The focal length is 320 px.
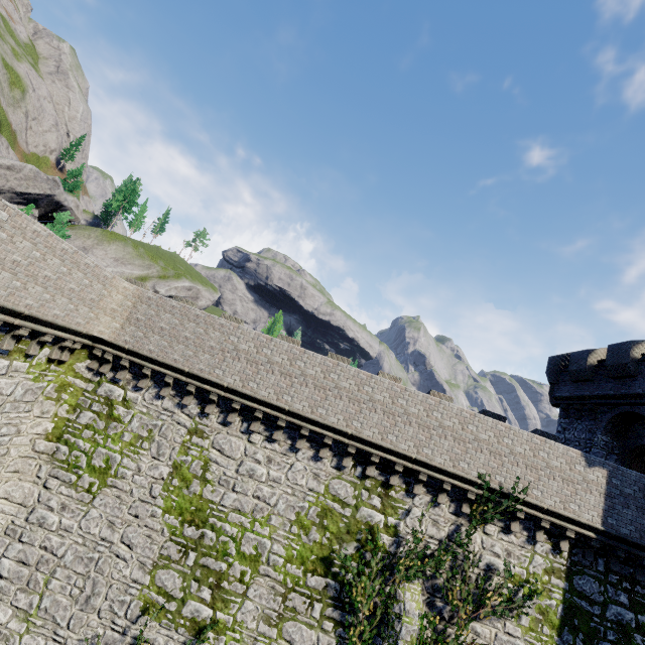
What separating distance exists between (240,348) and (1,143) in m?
69.8

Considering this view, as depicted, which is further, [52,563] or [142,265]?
[142,265]

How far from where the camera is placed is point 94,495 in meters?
12.4

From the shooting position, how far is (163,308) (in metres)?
13.9

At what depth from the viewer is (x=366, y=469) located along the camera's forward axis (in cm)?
1299

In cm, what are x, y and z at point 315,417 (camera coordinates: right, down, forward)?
(-26, 385, 1304)

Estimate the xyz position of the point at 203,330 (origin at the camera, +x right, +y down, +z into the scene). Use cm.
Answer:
(-509, 32, 1373)

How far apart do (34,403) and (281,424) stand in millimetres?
9384

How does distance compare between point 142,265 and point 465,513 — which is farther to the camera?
point 142,265

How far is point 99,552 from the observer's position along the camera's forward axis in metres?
12.0

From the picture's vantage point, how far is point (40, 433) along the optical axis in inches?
500

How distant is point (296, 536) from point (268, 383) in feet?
19.4

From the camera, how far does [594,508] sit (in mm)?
12633

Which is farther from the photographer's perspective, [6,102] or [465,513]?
[6,102]

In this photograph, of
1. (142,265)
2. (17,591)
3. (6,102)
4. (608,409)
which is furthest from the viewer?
(6,102)

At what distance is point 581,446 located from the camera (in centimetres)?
1820

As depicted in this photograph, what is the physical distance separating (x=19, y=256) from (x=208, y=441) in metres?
8.76

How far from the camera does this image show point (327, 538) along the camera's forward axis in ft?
40.7

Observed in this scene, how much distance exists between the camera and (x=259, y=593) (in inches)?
468

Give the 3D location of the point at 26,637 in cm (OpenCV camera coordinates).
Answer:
(-1033, 1099, 1126)

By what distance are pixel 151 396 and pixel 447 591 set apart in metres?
13.8

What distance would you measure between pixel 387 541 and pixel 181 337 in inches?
457

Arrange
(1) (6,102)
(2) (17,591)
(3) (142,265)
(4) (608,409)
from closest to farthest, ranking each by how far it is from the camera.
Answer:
(2) (17,591)
(4) (608,409)
(3) (142,265)
(1) (6,102)
